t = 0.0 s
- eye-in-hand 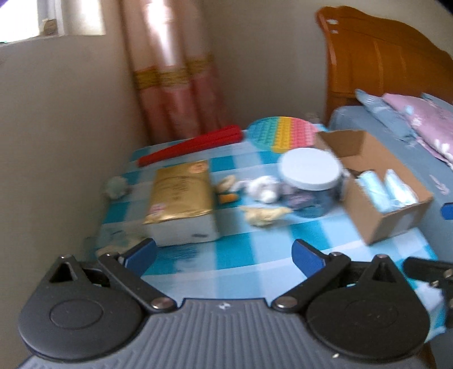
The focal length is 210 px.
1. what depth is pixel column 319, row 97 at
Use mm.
1157
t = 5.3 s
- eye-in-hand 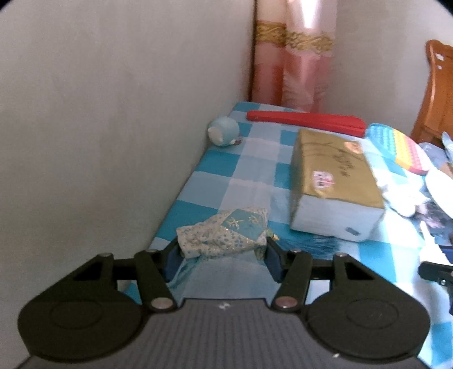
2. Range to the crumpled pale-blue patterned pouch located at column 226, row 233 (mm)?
137
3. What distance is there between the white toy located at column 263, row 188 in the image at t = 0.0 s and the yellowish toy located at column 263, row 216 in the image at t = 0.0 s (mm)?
58
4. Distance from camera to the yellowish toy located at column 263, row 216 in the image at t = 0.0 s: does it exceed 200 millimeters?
Yes.
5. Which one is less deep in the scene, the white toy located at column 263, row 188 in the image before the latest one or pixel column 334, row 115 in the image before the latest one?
white toy located at column 263, row 188 in the image before the latest one
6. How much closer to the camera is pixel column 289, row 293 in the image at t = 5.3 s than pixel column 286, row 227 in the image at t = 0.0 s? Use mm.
239
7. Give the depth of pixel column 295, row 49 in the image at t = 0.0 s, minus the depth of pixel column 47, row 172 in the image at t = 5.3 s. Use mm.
887
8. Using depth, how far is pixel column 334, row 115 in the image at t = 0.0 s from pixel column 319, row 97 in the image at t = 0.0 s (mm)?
222
